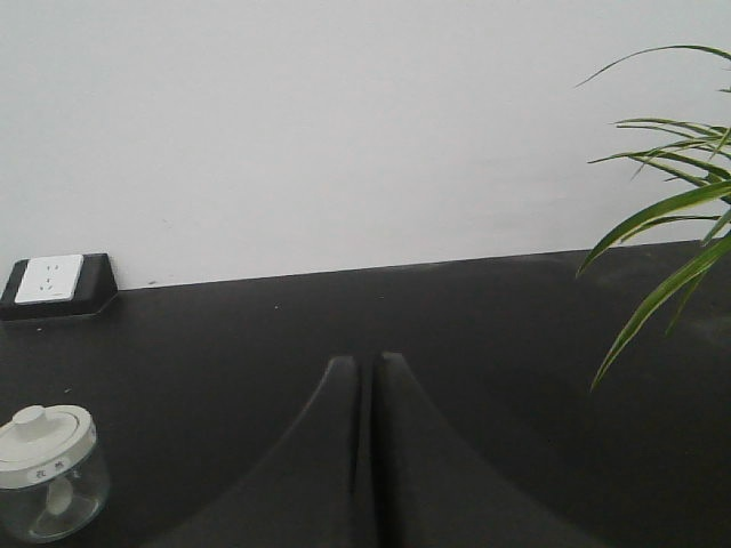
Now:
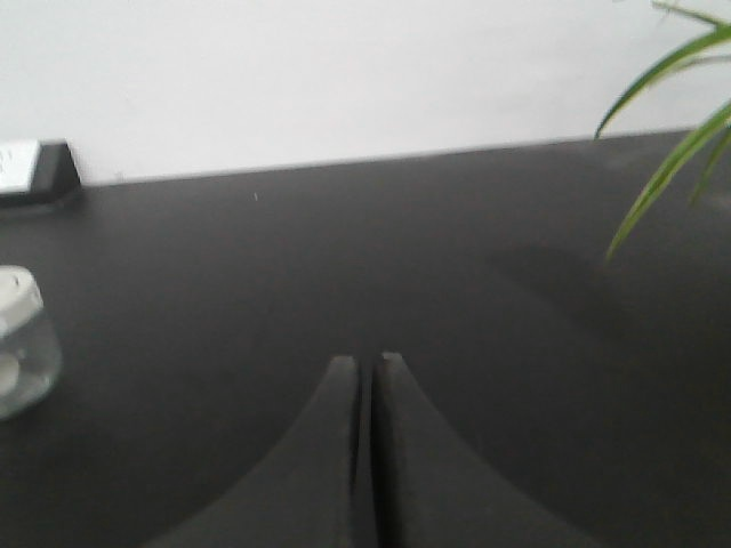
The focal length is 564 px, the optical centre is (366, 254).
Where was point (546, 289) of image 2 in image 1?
[536, 418]
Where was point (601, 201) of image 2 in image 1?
[589, 323]
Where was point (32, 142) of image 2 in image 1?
[77, 257]
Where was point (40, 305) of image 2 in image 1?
[95, 438]
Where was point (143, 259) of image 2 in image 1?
[175, 375]
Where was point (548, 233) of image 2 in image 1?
[540, 357]
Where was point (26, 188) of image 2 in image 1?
[70, 297]
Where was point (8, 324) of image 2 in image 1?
[72, 461]
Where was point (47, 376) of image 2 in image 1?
[97, 499]
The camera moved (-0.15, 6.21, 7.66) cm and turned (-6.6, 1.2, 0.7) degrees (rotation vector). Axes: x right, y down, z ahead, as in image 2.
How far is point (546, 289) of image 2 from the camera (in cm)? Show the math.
Match in image 1: (536, 418)
Lens distortion: small
Without the rotation = (536, 418) rotated by (6.6, -1.2, -0.7) degrees = (521, 347)
Parallax in y = 347 − 289 = 58 px
Pixels from centre = 347 − 254 = 93 px
Depth = (focal length × move down − pixels from centre × move ahead) ÷ parallax = (564 × 6.21 − 93 × 7.66) ÷ 58 = (3502.44 − 712.38) ÷ 58 = 2790.06 ÷ 58 = 48.1 cm
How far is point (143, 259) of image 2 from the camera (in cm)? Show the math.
Match in image 1: (175, 375)
Lens distortion: small
Without the rotation = (175, 375) rotated by (6.6, -1.2, -0.7) degrees = (166, 311)
Parallax in y = 311 − 259 = 52 px
Pixels from centre = 311 − 254 = 57 px
Depth = (focal length × move down − pixels from centre × move ahead) ÷ parallax = (564 × 6.21 − 57 × 7.66) ÷ 52 = (3502.44 − 436.62) ÷ 52 = 3065.82 ÷ 52 = 59.0 cm
